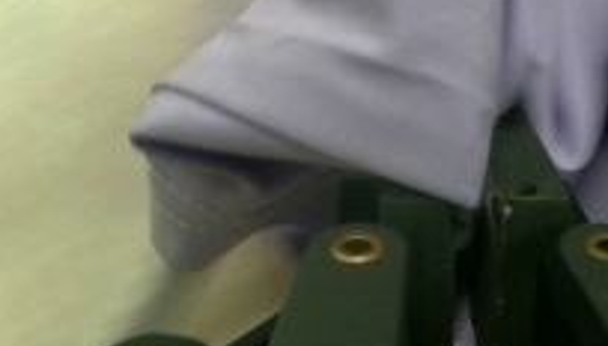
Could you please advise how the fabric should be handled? Hold it gently but securely, and move it slowly so it doesn't snag or slip.
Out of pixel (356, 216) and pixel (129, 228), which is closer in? pixel (356, 216)
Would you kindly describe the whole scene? A piece of pale bluish-purple fabric with folds and a stitched edge is bunched up around the dark green gripper. The gripper has brass-coloured round fittings. Behind them is a blurry, pale yellowish-green surface.
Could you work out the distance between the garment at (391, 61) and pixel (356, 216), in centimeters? 2.3 cm
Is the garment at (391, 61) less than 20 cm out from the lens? yep
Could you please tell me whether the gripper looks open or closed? Mostly closed
